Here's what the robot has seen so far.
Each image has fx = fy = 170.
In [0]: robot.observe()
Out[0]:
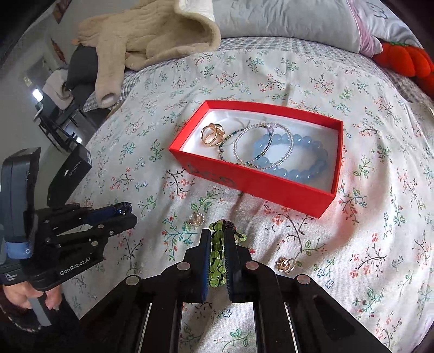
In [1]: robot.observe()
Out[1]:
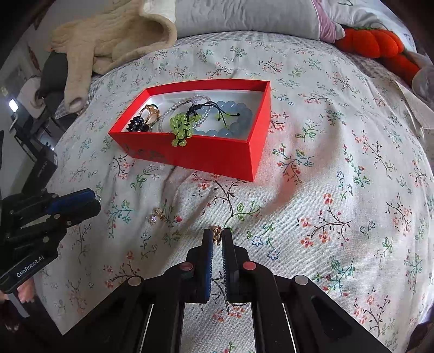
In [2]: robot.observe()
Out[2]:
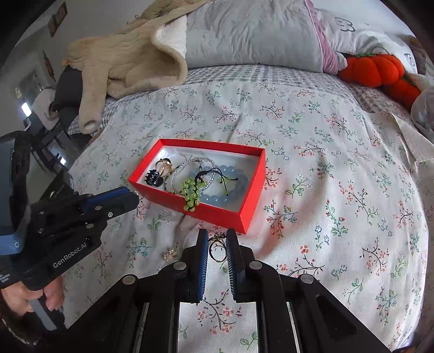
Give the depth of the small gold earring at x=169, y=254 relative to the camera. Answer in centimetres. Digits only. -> 20.9
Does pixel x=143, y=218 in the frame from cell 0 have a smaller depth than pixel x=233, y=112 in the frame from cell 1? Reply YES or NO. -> NO
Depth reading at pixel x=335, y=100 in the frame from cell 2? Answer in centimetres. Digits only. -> 29.4
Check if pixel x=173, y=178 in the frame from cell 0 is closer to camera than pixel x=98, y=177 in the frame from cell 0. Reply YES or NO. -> YES
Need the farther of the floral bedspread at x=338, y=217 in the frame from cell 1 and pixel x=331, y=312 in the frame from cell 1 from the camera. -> floral bedspread at x=338, y=217 in the frame from cell 1
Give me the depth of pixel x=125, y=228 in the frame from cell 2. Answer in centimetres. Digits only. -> 24.0
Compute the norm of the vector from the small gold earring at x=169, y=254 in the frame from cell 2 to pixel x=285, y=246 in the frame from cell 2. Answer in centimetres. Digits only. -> 14.9
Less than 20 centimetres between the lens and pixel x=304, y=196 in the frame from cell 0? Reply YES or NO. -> YES
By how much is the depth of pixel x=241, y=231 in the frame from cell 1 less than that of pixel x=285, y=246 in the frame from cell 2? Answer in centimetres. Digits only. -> 3.5
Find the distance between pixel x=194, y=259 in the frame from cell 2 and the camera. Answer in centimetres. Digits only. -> 8.2
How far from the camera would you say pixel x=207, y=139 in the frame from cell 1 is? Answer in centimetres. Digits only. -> 12.0
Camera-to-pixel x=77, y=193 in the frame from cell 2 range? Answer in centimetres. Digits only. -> 14.0
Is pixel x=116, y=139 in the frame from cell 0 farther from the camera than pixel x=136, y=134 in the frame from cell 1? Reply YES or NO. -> YES
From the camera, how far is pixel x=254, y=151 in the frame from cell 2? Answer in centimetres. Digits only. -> 20.2
